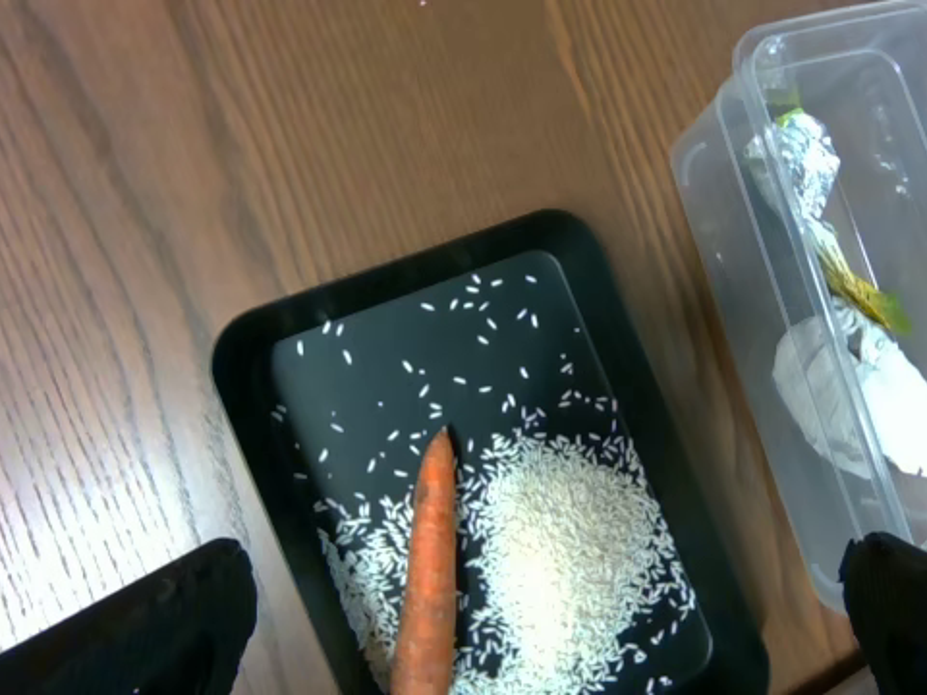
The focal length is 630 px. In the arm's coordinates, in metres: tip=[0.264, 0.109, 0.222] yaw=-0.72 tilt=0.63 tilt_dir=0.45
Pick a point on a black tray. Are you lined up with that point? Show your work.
Black tray: pixel (358, 394)
Where the gripper would land if it went straight down: (415, 468)
Offset right in the image ≈ -0.028 m
Offset up in the image ≈ 0.035 m
Image right, in the arm's axes = (cos(yaw), sin(yaw)) = (cos(-0.72), sin(-0.72)) = (0.752, -0.659)
Image up, in the arm's axes = (-sin(yaw), cos(yaw)) = (0.659, 0.752)
Move = offset right × image right + offset up × image up = -0.028 × (0.752, -0.659) + 0.035 × (0.659, 0.752) = (0.002, 0.045) m
Target = tip + move = (0.264, 0.109) + (0.002, 0.045) = (0.266, 0.154) m
Distance to move = √(0.002² + 0.045²) = 0.045 m
Lined up (within 0.02 m)? 0.045 ≥ 0.02, so no
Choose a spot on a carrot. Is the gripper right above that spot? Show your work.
Carrot: pixel (421, 667)
Where the gripper would land if it went straight down: (415, 468)
Offset right in the image ≈ 0.004 m
Offset up in the image ≈ -0.088 m
Image right, in the arm's axes = (cos(yaw), sin(yaw)) = (cos(-0.72), sin(-0.72)) = (0.752, -0.659)
Image up, in the arm's axes = (-sin(yaw), cos(yaw)) = (0.659, 0.752)
Move = offset right × image right + offset up × image up = 0.004 × (0.752, -0.659) + (-0.088) × (0.659, 0.752) = (-0.055, -0.069) m
Target = tip + move = (0.264, 0.109) + (-0.055, -0.069) = (0.209, 0.040) m
Distance to move = √((-0.055)² + (-0.069)²) = 0.088 m
Lined up (within 0.02 m)? 0.088 ≥ 0.02, so no
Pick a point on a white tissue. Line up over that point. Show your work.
White tissue: pixel (924, 444)
Where the gripper would land if it went straight down: (415, 468)
Offset right in the image ≈ 0.270 m
Offset up in the image ≈ 0.012 m
Image right, in the arm's axes = (cos(yaw), sin(yaw)) = (cos(-0.72), sin(-0.72)) = (0.752, -0.659)
Image up, in the arm's axes = (-sin(yaw), cos(yaw)) = (0.659, 0.752)
Move = offset right × image right + offset up × image up = 0.270 × (0.752, -0.659) + 0.012 × (0.659, 0.752) = (0.211, -0.169) m
Target = tip + move = (0.264, 0.109) + (0.211, -0.169) = (0.475, -0.060) m
Distance to move = √(0.211² + (-0.169)²) = 0.270 m
Lined up before the move (within 0.02 m)? 0.270 ≥ 0.02, so no
